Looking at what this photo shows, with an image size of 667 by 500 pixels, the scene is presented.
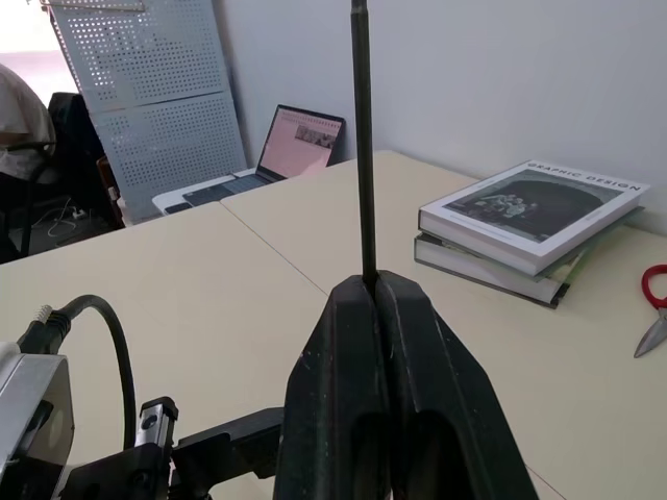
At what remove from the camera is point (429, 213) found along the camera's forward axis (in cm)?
47.9

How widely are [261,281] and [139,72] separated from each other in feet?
3.728

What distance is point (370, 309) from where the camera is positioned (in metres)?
0.076

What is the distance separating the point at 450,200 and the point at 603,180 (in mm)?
197

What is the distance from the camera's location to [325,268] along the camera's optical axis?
1.688ft

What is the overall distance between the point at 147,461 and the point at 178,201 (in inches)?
41.34

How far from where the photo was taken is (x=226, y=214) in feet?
2.248

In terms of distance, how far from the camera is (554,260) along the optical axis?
16.21 inches

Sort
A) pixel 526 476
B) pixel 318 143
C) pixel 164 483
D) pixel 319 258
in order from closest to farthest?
pixel 526 476 < pixel 164 483 < pixel 319 258 < pixel 318 143

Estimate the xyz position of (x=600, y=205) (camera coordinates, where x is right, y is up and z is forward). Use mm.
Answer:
(304, 50, 456)

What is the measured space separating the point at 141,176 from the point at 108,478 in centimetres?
143.9

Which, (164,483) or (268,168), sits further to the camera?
(268,168)

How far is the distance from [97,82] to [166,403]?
141.7cm

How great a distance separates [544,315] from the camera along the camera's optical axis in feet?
1.331

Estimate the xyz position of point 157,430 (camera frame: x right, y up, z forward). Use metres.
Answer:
(-0.068, -0.071, 0.160)

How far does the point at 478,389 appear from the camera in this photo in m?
0.063

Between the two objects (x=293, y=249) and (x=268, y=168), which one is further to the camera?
(x=268, y=168)

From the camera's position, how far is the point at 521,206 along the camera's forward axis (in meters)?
0.469

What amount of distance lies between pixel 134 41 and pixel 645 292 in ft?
4.730

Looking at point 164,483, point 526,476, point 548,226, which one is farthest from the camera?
point 548,226

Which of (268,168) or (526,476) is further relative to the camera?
(268,168)

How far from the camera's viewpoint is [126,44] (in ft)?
4.148

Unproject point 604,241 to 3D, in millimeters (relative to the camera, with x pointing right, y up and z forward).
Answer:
(346, 11, 512)
